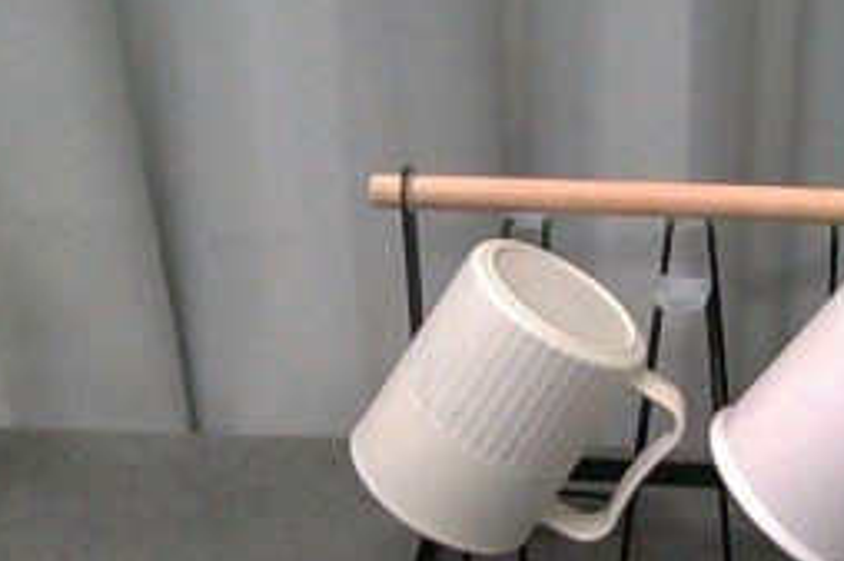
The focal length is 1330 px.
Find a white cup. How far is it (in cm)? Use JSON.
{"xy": [523, 356], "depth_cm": 47.0}
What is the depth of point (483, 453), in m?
0.49
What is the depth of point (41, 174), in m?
0.63
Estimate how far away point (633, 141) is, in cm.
62.3
